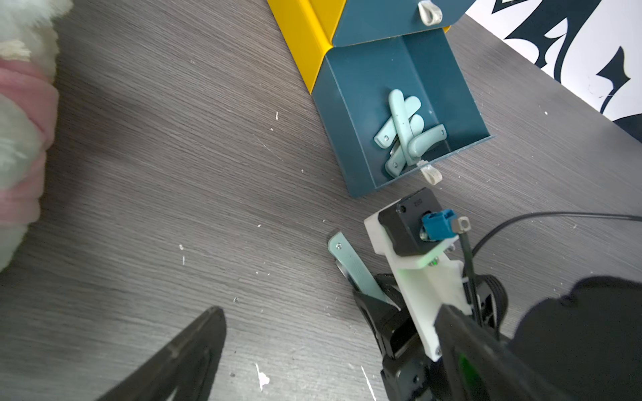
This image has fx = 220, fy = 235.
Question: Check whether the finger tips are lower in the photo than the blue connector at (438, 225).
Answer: yes

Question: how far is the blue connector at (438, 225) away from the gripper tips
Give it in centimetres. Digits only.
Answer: 8.3

